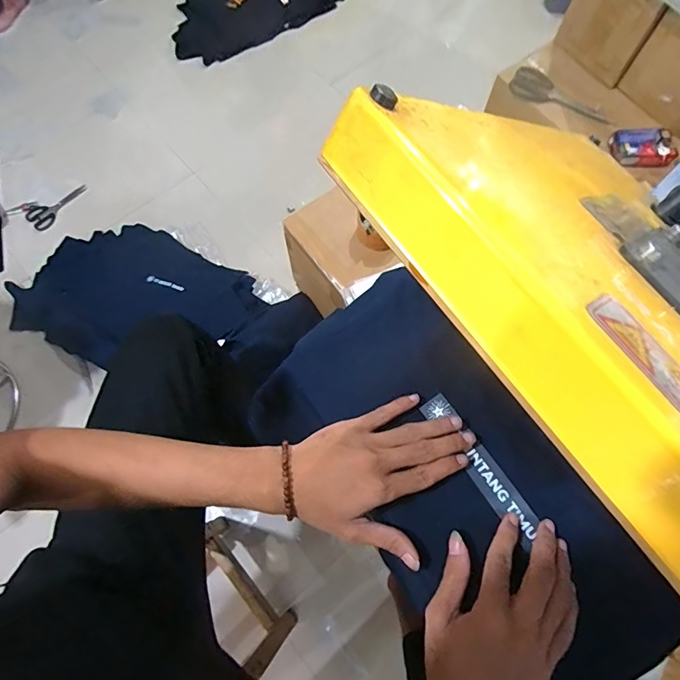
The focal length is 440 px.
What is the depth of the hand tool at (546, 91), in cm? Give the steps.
Opposite edges: (514, 73), (608, 124)
Real size across the line of sight ≈ 19.4 cm
Apparent size = √((608 - 514)² + (124 - 73)²) = 107 px
Depth = focal length × real size / apparent size = 440 × 19.4 / 107 = 79.8 cm
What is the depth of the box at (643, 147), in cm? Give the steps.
Opposite edges: (608, 150), (677, 148)
Real size across the line of sight ≈ 11.6 cm
Apparent size = √((677 - 608)² + (150 - 148)²) = 69 px
Depth = focal length × real size / apparent size = 440 × 11.6 / 69 = 74.0 cm
